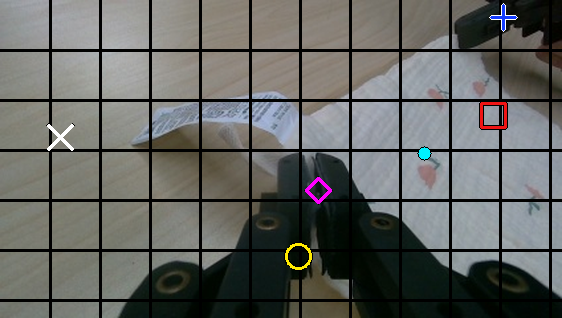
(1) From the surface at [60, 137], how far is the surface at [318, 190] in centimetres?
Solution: 13.3 centimeters
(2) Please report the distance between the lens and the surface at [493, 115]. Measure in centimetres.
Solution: 24.5 centimeters
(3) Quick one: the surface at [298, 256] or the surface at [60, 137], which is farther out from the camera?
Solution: the surface at [60, 137]
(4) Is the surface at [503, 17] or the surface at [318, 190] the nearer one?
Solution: the surface at [318, 190]
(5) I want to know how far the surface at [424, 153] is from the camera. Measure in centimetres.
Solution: 19.2 centimeters
